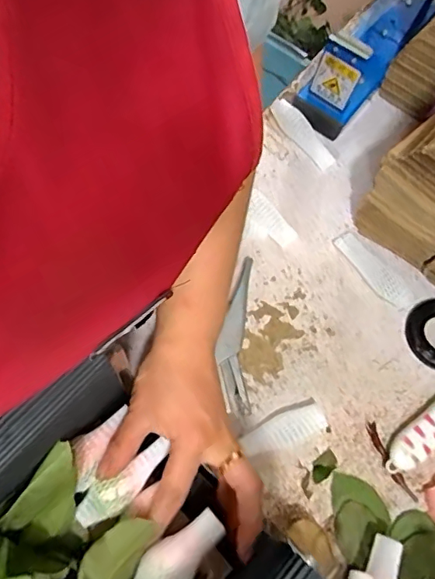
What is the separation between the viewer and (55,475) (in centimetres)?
32.0

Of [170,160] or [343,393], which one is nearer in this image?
[170,160]

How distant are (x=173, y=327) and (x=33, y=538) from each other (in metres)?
0.164

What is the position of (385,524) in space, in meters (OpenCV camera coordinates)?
(0.134, 0.189, 0.452)

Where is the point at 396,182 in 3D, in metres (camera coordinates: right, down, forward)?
(0.153, -0.094, 0.447)

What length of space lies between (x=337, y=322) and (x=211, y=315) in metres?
0.173

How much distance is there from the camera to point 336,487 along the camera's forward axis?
46.7 cm

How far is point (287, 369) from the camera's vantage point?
487mm

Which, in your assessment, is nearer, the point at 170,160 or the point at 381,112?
the point at 170,160

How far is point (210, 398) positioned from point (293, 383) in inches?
5.56

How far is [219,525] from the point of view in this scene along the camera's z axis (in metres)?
0.354

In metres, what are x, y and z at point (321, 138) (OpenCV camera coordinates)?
(0.114, -0.168, 0.556)

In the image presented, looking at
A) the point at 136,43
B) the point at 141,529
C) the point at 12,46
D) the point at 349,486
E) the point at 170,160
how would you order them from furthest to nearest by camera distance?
1. the point at 349,486
2. the point at 141,529
3. the point at 170,160
4. the point at 136,43
5. the point at 12,46

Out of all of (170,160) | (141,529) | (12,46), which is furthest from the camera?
(141,529)

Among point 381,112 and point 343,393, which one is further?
point 381,112

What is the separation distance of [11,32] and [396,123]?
54.8cm

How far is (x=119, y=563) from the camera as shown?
336mm

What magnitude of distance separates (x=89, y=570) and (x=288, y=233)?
1.102 ft

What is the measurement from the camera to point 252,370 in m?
0.481

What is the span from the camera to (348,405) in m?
0.484

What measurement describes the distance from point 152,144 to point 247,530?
27.3 cm

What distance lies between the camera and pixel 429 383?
1.628ft

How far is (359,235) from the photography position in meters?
0.532
